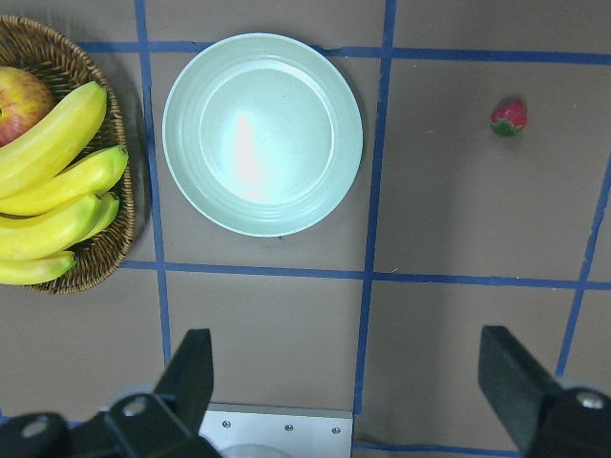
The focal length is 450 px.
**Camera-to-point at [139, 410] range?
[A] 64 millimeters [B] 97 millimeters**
[B] 97 millimeters

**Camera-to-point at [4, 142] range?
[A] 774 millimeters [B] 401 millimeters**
[B] 401 millimeters

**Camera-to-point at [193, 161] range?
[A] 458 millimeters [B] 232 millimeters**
[A] 458 millimeters

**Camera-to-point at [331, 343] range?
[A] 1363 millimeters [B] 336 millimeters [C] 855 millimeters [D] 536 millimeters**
[D] 536 millimeters

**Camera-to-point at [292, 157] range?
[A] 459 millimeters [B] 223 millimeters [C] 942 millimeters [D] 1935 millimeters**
[A] 459 millimeters

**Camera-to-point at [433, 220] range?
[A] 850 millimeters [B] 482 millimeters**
[B] 482 millimeters

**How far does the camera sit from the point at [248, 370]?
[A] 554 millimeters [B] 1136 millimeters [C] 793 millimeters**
[A] 554 millimeters

